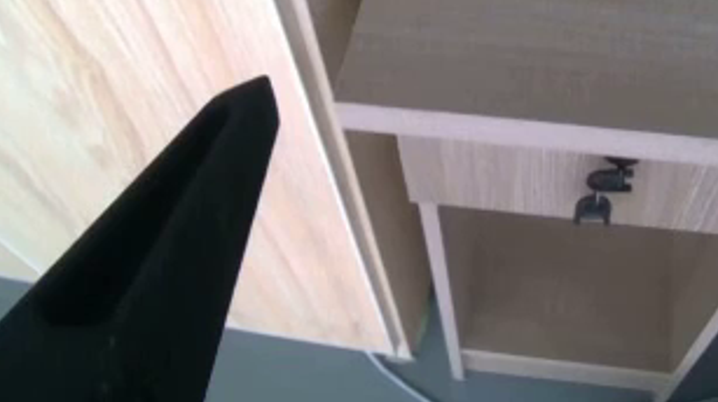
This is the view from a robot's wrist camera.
### How far away from the viewer does the spot at pixel (370, 361) sit? Give it in inches.
44.6

### Please tell me the depth of the key at pixel (602, 185) as seen from the camera. Give it in inches.
18.4

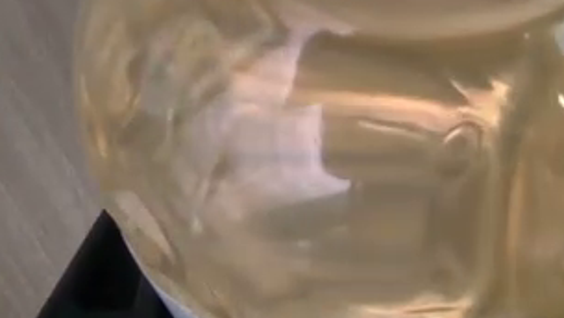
### How far away from the viewer does the spot at pixel (30, 289) sit? Give it in inches.
12.7

### Please tell me the depth of the spot at pixel (56, 187) as seen from the camera. Give it in inches.
13.3

